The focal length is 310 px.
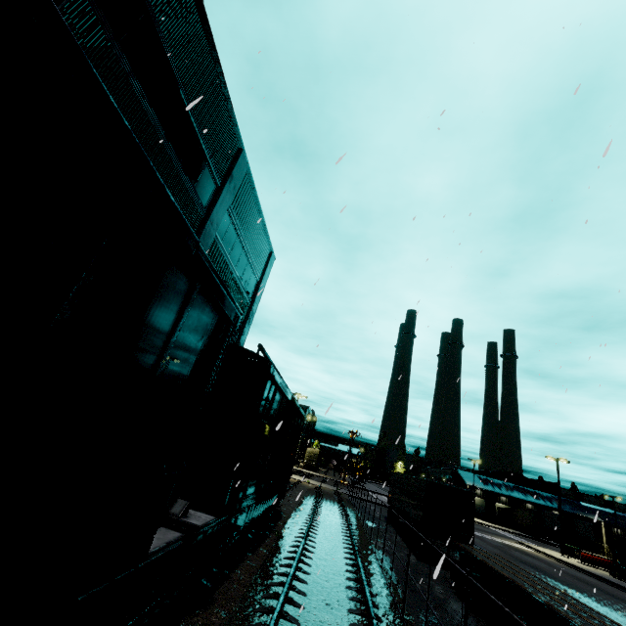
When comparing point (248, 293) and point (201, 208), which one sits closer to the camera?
point (201, 208)

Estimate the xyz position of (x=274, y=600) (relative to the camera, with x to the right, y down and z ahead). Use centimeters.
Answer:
(-88, 655, 714)

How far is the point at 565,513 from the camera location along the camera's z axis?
63.4 metres

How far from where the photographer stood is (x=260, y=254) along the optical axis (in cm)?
2023

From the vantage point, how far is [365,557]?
1258cm

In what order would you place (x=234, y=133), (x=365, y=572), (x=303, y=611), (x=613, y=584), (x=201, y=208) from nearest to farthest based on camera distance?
(x=303, y=611) → (x=365, y=572) → (x=201, y=208) → (x=234, y=133) → (x=613, y=584)

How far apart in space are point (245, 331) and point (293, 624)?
49.1 ft

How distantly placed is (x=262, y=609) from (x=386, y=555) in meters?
10.6

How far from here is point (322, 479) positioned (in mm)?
50875

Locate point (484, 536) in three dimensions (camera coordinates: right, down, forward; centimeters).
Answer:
(1930, 2513, 3519)

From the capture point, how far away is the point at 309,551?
1127cm

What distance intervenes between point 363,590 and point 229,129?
1719 cm

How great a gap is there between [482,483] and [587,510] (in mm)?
19807

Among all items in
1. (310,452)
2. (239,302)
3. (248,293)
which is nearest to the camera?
(239,302)

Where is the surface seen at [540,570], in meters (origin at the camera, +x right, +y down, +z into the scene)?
(16.53, 18.73, 22.75)

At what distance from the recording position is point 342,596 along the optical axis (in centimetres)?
835

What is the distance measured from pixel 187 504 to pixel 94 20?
10.6 metres

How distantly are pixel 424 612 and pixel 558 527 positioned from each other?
59.6 metres

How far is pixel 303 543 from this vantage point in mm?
11312

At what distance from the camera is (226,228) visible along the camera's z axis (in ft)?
50.2

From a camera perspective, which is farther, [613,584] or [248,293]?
[613,584]

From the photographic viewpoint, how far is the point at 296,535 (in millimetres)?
13008

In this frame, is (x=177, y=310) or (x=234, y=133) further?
(x=234, y=133)
